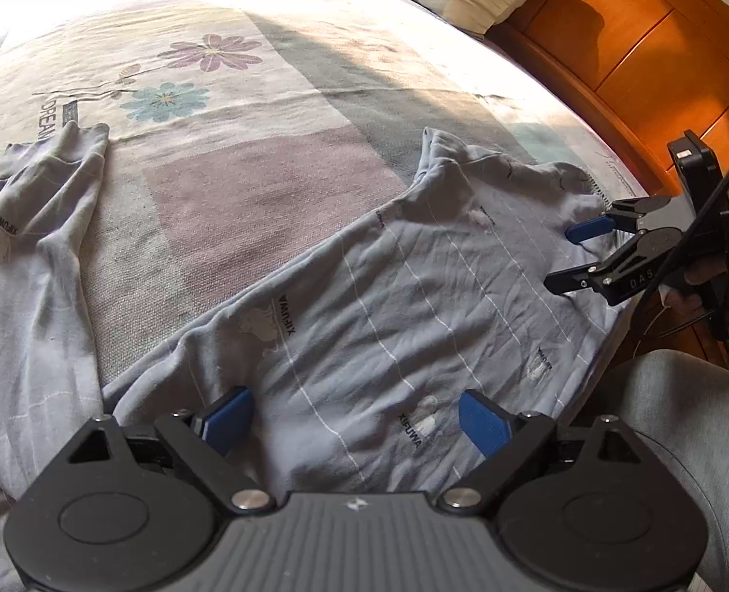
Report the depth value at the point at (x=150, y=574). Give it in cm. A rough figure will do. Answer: That's 3 centimetres.
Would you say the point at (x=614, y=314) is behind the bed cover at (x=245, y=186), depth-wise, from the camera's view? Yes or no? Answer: yes
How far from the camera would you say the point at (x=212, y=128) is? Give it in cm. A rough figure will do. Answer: Estimated at 23 centimetres.
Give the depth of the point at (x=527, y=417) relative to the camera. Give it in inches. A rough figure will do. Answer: Estimated at 4 inches.
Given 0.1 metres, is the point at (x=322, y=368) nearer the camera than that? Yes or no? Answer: no
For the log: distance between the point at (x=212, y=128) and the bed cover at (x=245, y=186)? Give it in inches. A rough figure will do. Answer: The distance is about 3 inches.
